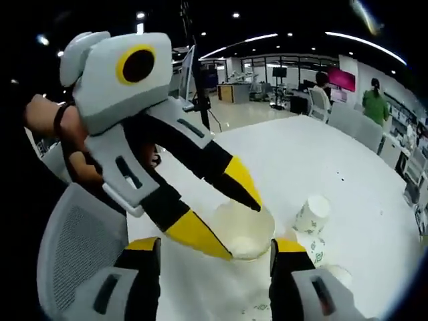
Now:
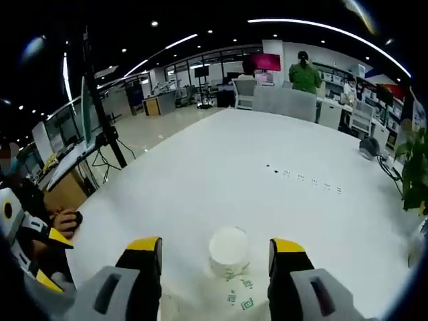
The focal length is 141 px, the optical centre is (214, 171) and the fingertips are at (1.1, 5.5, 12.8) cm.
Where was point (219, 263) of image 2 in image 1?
[312, 213]
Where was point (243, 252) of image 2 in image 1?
[327, 211]
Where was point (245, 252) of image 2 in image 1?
[328, 212]
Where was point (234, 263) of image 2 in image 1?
[321, 217]
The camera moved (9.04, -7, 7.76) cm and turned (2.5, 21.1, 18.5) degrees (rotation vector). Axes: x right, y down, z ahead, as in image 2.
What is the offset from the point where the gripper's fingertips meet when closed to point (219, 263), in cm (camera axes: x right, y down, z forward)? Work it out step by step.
Match in image 1: (312, 213)
Lens distortion: too large to triangulate
Estimated depth ≈ 13.5 cm
Right of the camera ≈ 0.5 cm
Down from the camera ≈ 10.4 cm
Offset = (right, down, depth) − fingertips = (0.5, 10.4, 13.5) − (1.1, 5.5, 12.8) = (-0.6, 4.9, 0.7) cm
Is that point where the fingertips would close? no
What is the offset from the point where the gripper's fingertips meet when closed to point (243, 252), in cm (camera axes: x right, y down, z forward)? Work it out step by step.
Match in image 1: (327, 211)
Lens distortion: too large to triangulate
Estimated depth ≈ 14.2 cm
Right of the camera ≈ 3.3 cm
Down from the camera ≈ 9.4 cm
Offset = (right, down, depth) − fingertips = (3.3, 9.4, 14.2) − (1.1, 5.5, 12.8) = (2.2, 3.9, 1.4) cm
Is that point where the fingertips would close? no
